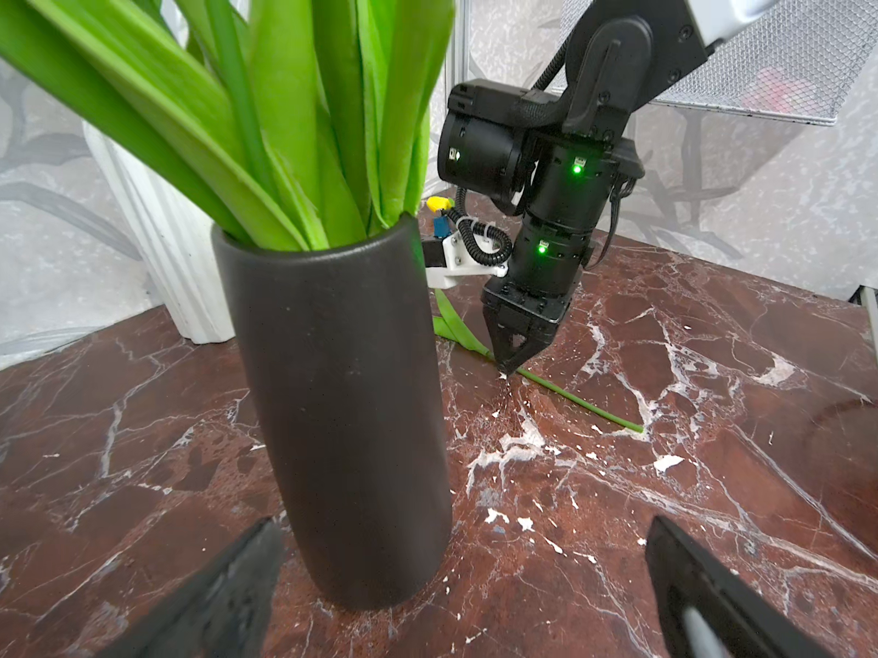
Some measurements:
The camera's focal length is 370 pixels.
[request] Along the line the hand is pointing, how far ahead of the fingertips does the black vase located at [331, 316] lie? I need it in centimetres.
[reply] About 4.4 cm along the axis.
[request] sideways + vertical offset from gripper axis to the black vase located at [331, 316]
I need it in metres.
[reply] Move the gripper 0.040 m left and 0.039 m up.
